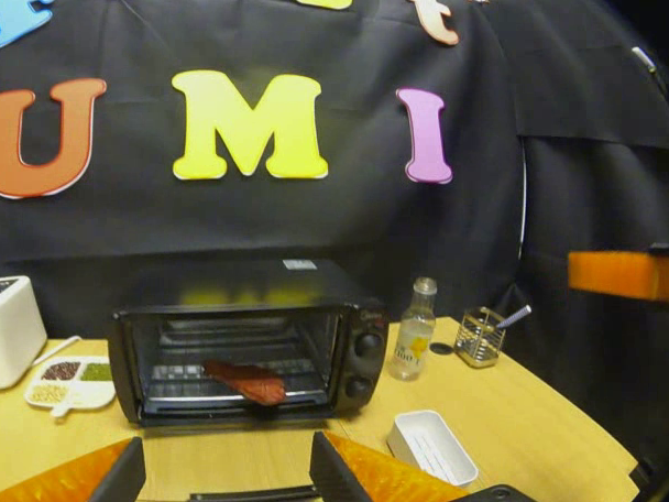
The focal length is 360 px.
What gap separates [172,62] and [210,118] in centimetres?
17.7

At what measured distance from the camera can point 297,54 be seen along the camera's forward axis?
2.340 ft

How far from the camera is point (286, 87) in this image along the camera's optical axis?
0.710 meters

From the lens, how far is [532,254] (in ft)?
2.885

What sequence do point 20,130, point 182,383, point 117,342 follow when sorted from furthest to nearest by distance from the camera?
1. point 20,130
2. point 182,383
3. point 117,342

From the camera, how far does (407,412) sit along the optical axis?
45.3 cm

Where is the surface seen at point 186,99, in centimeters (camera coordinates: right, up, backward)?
(-27.5, 36.7, -62.1)

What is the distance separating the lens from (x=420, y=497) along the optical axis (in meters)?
0.082

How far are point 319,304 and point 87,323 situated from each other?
0.535 meters

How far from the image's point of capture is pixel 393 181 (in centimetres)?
81.9

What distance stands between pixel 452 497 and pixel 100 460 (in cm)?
12.5

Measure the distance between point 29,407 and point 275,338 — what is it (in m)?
0.416

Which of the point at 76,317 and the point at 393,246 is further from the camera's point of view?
the point at 393,246

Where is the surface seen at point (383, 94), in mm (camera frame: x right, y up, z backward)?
(149, 443, -805)

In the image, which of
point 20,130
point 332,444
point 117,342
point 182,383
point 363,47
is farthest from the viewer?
point 363,47

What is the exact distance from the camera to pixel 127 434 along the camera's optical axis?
320 mm

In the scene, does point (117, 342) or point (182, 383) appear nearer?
point (117, 342)

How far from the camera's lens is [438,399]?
48.6cm

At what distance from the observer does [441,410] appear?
46.0 cm

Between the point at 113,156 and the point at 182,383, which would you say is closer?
the point at 182,383

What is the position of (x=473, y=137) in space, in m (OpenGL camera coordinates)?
(0.401, 0.355, -0.874)

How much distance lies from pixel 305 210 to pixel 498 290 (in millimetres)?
627

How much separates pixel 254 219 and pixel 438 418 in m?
0.536
